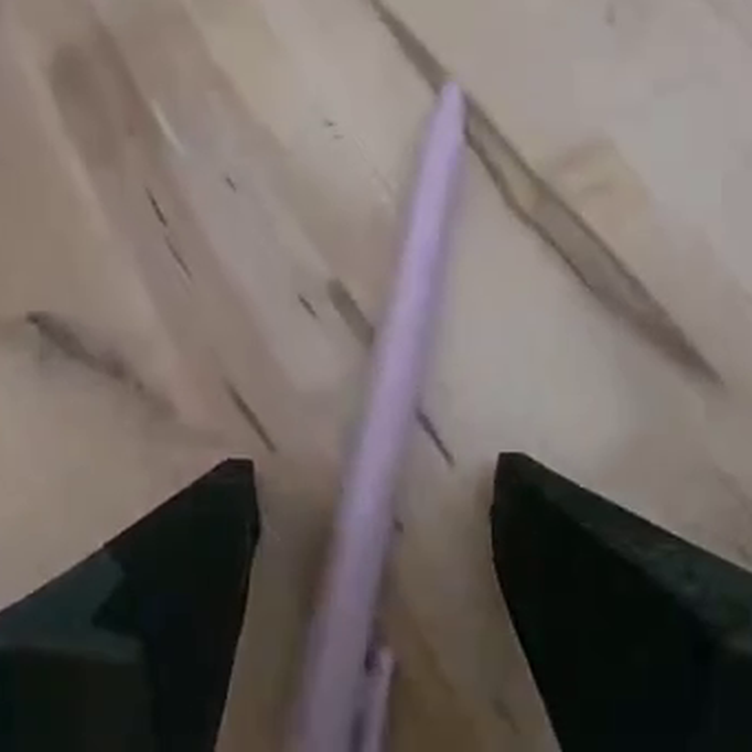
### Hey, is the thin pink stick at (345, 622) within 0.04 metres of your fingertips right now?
yes

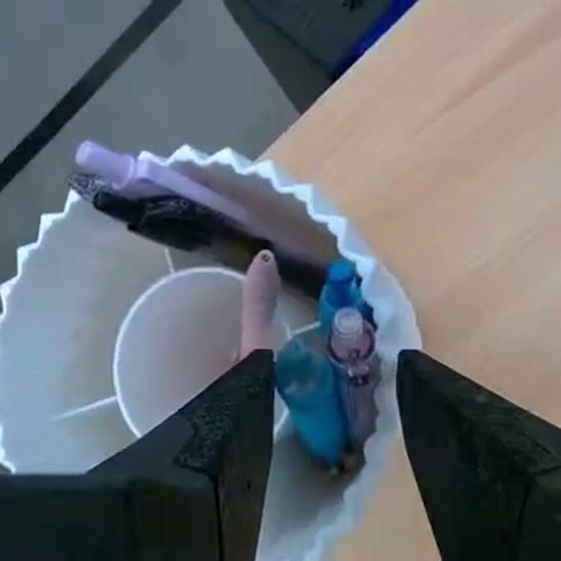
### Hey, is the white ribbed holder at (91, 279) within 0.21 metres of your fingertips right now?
yes

